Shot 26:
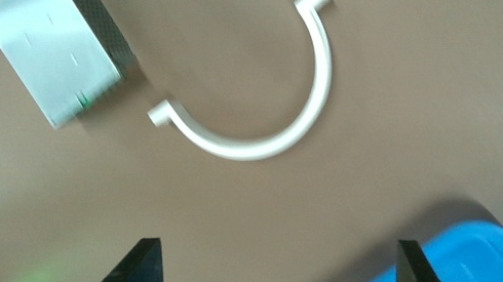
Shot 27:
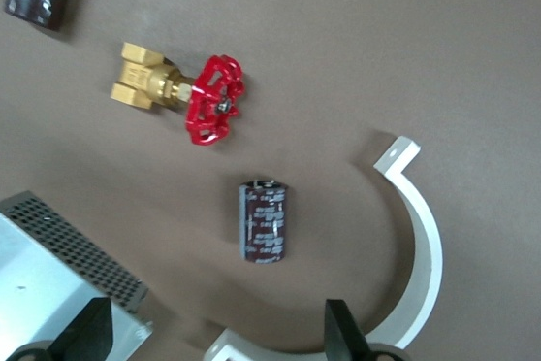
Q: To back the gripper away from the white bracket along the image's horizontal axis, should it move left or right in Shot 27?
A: left
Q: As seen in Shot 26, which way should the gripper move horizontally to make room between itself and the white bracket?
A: right
